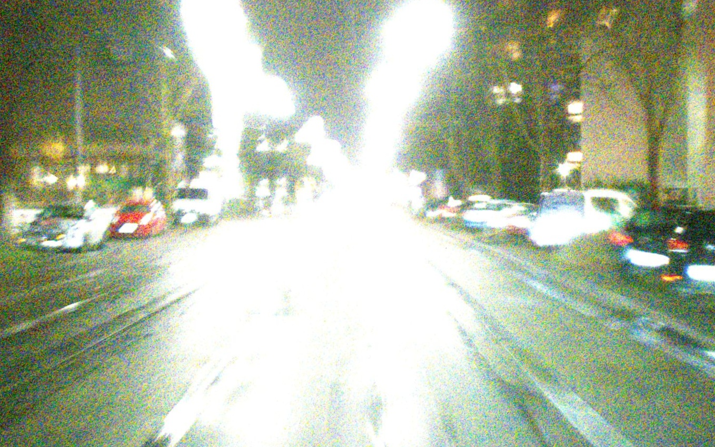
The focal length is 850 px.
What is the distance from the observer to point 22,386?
23.9ft

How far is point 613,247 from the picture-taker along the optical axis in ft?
52.2

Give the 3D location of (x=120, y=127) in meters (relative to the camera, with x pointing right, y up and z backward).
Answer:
(-21.82, 8.44, -79.00)

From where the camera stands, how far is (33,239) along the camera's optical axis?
81.8ft

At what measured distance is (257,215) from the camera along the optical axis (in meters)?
66.3

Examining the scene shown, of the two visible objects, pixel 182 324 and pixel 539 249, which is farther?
pixel 539 249

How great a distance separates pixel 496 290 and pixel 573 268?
3.43 metres

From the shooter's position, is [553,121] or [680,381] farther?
[553,121]

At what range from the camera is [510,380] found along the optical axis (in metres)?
7.51

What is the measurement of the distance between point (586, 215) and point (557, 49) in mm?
12118

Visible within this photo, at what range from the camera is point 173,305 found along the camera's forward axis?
1246 centimetres

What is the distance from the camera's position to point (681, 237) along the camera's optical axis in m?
12.7

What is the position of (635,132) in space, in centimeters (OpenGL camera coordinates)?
(1714, 532, -5171)

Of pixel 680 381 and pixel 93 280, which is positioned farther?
pixel 93 280

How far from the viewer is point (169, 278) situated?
647 inches

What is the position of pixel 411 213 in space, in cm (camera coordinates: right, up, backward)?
(478, 84, -7417)

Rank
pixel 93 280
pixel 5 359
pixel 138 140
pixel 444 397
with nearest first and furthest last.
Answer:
pixel 444 397, pixel 5 359, pixel 93 280, pixel 138 140

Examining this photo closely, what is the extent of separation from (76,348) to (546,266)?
12980 millimetres

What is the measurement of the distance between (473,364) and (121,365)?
129 inches

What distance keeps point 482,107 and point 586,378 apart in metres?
39.2

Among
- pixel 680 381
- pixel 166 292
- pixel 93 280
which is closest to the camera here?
pixel 680 381

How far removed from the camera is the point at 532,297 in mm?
13859

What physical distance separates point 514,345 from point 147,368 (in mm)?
3830
